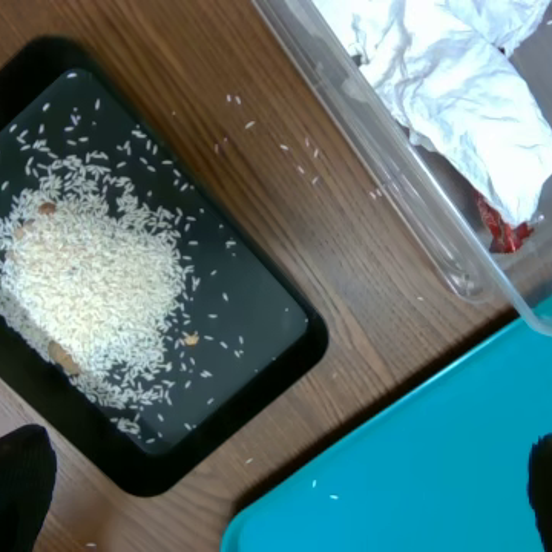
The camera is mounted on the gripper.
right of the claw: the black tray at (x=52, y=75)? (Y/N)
N
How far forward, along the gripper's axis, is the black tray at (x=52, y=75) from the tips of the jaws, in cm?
28.5 centimeters or so.
